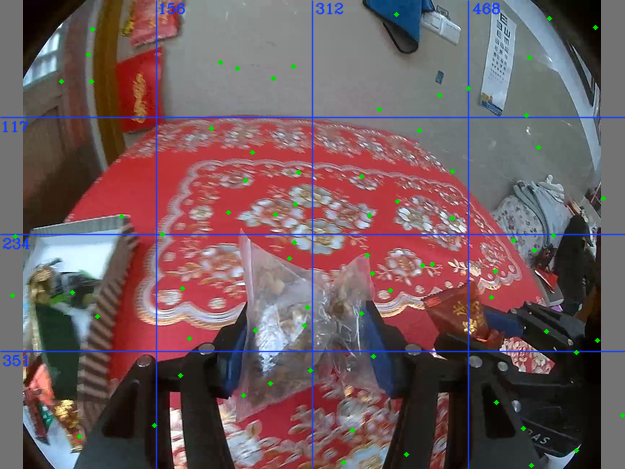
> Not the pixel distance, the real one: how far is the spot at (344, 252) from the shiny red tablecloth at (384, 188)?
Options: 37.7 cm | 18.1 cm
18.1 cm
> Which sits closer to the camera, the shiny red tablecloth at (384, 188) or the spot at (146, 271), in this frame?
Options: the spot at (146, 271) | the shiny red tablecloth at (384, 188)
the spot at (146, 271)
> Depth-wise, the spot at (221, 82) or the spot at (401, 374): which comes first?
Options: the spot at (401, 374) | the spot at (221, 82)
the spot at (401, 374)
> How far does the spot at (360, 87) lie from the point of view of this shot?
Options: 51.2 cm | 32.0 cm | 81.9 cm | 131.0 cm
51.2 cm
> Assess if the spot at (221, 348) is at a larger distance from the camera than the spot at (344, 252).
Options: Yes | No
No
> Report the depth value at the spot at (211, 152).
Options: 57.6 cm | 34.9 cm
34.9 cm
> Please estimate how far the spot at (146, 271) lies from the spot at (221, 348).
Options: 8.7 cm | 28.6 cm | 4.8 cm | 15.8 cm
15.8 cm
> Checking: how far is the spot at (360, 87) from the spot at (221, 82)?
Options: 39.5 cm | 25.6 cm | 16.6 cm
39.5 cm
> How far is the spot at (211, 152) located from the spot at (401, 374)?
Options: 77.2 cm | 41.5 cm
41.5 cm
